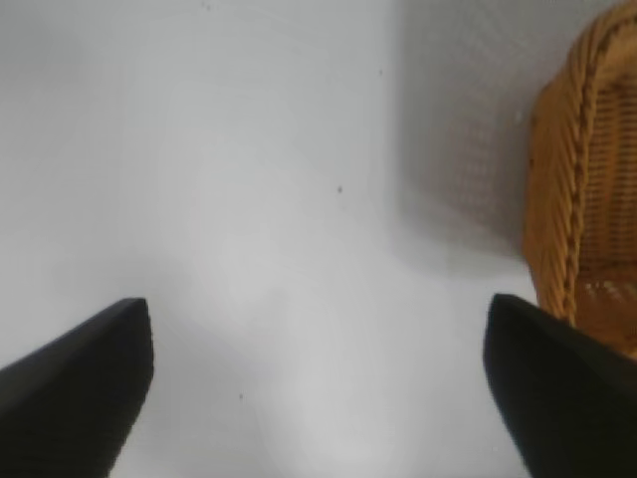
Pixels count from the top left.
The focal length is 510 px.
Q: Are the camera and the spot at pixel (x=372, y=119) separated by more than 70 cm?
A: No.
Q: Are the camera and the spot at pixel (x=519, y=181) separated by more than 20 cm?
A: Yes.
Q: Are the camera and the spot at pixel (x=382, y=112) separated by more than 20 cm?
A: Yes.
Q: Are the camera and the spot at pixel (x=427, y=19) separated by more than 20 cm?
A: Yes.
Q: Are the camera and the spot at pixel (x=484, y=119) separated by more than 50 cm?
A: No.
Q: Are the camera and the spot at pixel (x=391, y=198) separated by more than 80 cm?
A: No.
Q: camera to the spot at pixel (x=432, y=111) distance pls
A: 33.0 cm.
